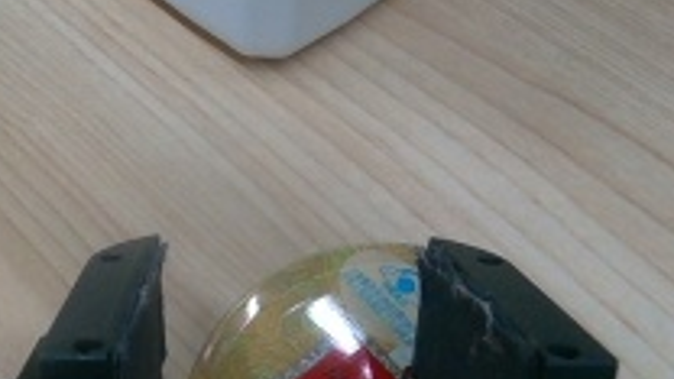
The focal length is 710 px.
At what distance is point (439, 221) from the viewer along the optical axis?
156 mm

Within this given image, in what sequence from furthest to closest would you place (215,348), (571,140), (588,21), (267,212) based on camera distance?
(588,21) > (571,140) > (267,212) > (215,348)

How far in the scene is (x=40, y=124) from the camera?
0.509ft

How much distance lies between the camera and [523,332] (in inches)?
2.96

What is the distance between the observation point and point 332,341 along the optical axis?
0.111m

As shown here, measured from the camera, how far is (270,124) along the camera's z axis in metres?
0.164

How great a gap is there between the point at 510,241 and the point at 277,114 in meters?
0.059

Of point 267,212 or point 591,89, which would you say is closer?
point 267,212

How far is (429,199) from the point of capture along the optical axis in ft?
0.522

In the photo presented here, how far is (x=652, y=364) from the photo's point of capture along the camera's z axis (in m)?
0.145

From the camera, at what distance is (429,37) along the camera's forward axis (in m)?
0.187

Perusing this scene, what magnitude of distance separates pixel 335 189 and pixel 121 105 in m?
0.053

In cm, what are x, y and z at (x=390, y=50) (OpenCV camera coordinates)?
(1.2, -3.4, 18.3)

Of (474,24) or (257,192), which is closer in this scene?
(257,192)

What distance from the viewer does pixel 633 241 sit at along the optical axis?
16.1cm

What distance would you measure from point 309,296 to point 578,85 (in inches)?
3.99

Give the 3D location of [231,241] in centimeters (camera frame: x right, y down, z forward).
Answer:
(-2.2, 1.1, 14.6)

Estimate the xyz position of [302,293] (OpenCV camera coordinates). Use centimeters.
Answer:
(-0.6, 1.7, 11.5)

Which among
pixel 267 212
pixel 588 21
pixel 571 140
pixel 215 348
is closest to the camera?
pixel 215 348

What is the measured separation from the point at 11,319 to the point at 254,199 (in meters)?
0.056

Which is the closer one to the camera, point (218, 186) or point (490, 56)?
point (218, 186)

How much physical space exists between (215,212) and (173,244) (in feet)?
0.039

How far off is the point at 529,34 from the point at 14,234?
13.5cm
